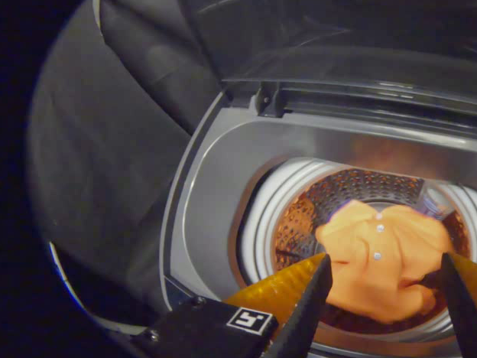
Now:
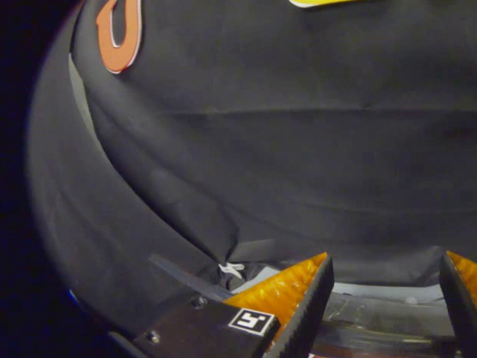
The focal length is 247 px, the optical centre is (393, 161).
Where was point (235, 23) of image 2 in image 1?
out of view
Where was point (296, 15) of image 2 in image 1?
out of view
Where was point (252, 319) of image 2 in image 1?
on the gripper
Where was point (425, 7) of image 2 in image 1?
out of view
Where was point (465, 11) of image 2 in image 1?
out of view
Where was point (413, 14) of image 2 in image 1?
out of view
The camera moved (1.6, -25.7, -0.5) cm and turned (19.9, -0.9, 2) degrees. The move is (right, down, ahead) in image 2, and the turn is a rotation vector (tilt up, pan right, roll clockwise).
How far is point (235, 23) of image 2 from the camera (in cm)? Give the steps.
In image 1: out of view, so can't triangulate
Estimated depth ≈ 23.6 cm
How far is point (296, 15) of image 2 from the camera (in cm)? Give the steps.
In image 1: out of view, so can't triangulate
Estimated depth ≈ 23.8 cm
